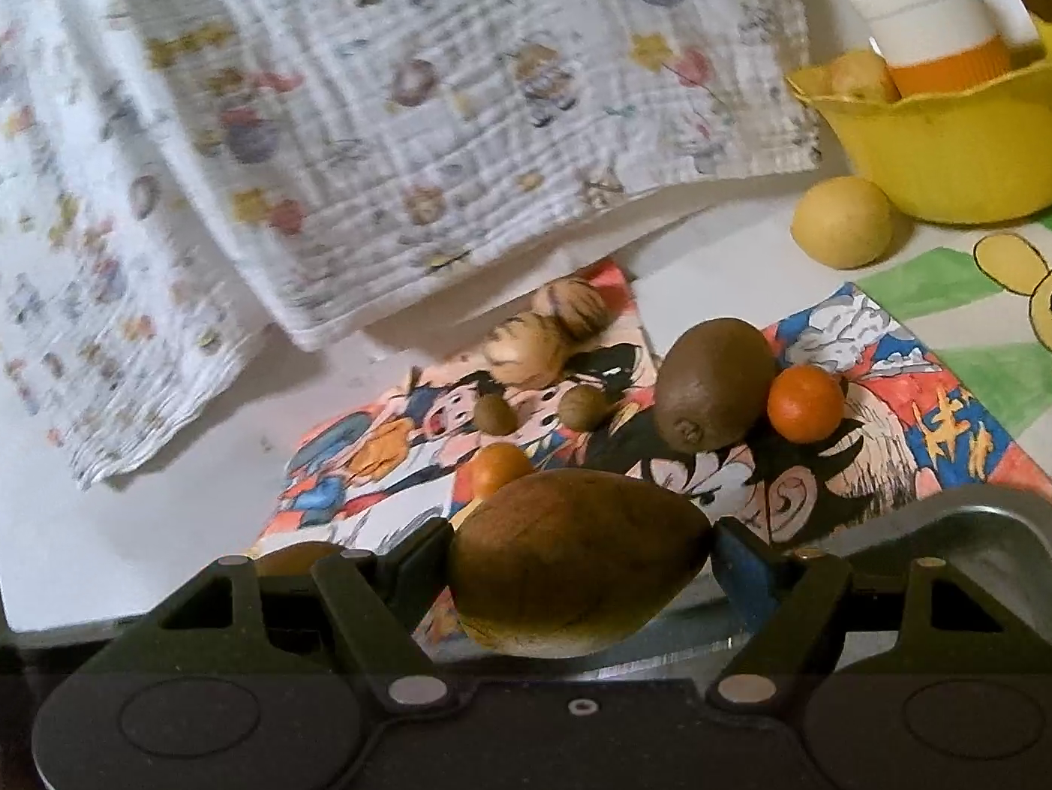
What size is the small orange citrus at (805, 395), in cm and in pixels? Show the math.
True size ≈ 3.3 cm
Edge pixels: (805, 364), (805, 444)
Size in the image = 444 − 364 = 80 px
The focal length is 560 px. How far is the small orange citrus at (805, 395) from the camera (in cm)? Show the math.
Depth = focal length × true size ÷ size in the image = 560 × 3.3 ÷ 80 = 23.1 cm
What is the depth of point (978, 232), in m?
0.263
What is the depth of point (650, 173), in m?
0.373
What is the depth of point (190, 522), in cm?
60.7
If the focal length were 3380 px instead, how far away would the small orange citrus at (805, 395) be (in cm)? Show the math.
Depth = focal length × true size ÷ size in the image = 3380 × 3.3 ÷ 80 = 139.4 cm
